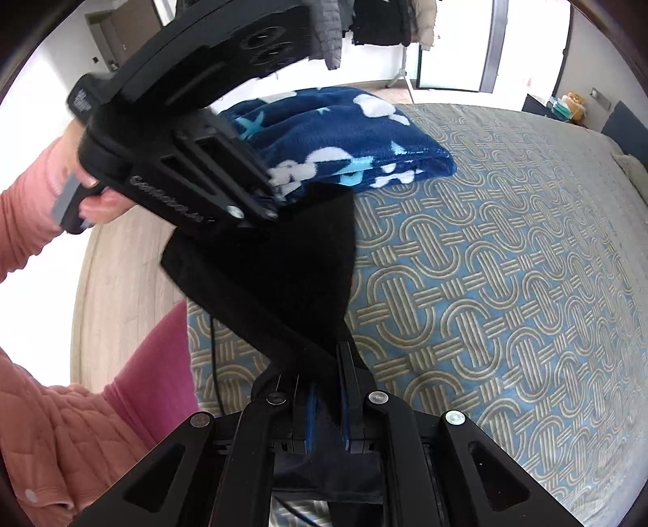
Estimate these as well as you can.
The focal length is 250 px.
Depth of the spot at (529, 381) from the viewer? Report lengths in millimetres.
183 mm
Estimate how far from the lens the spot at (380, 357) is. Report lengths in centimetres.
21.3 cm
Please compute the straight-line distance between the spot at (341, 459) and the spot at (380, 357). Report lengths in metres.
0.095 m
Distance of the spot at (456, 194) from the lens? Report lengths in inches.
11.3 in
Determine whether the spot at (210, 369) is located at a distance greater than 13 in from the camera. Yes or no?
no
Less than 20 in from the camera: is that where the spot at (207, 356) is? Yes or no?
yes
